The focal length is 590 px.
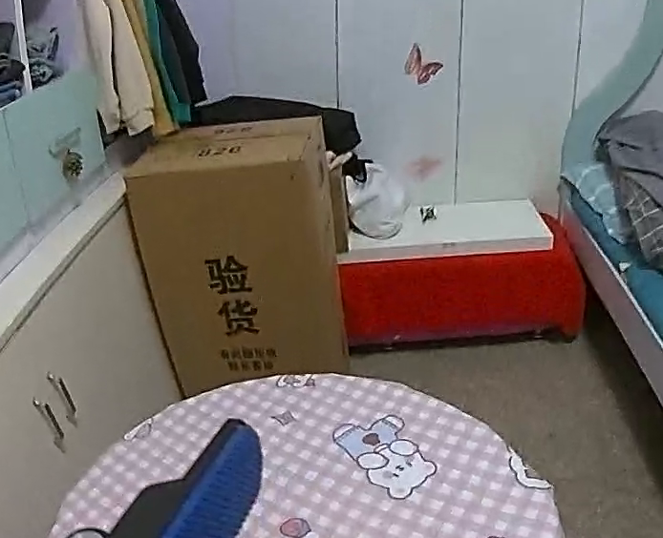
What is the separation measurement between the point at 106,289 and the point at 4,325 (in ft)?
1.205

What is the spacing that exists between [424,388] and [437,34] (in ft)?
3.637

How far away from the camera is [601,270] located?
158.2 cm

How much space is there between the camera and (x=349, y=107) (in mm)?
1874

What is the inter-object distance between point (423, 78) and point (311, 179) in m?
0.718

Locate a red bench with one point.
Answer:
(465, 283)

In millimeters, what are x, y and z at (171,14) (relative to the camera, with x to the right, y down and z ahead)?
(-496, -715, 1550)

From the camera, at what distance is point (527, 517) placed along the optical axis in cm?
53.4

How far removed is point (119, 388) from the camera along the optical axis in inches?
49.13

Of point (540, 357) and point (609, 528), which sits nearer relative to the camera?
point (609, 528)

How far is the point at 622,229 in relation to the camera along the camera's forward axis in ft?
5.152

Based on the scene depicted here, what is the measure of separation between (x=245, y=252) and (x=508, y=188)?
1051 millimetres

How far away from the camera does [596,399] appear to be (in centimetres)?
159.5

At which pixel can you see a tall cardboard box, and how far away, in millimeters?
(245, 255), 1347 millimeters

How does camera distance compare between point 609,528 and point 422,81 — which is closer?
point 609,528

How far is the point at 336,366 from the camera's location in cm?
156.2

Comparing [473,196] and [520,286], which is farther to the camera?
[473,196]

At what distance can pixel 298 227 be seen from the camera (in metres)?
1.305

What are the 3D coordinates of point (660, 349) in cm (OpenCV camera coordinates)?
(74.2, 19.1, 118.2)
